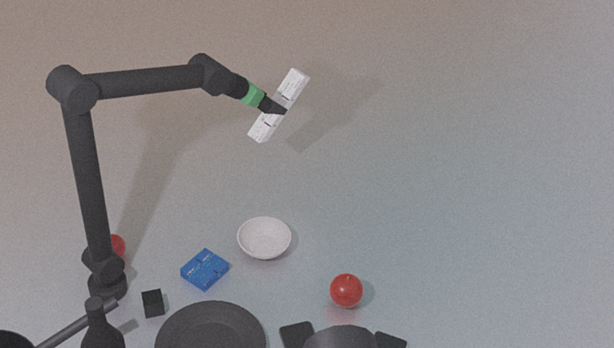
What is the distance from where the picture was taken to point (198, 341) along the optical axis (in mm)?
1616

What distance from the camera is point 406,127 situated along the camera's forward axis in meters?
2.167

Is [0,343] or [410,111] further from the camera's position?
[410,111]

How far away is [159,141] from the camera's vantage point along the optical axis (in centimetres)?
207.7

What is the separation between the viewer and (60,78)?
4.350ft

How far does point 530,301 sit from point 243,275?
2.091 feet

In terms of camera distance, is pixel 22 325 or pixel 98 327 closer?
pixel 98 327

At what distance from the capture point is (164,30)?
8.093ft

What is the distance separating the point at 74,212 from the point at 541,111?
1.310 m

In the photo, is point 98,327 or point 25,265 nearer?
point 98,327

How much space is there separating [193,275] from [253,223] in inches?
8.04

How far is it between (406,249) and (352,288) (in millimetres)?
231

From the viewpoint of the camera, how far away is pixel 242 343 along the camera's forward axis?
1.618 m

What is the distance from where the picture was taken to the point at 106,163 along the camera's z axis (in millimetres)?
2005

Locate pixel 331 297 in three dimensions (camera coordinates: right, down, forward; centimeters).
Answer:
(5.3, 26.3, 167.9)

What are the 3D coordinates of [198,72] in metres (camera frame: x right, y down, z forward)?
(-0.206, -0.193, 1.500)

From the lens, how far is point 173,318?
164.1cm
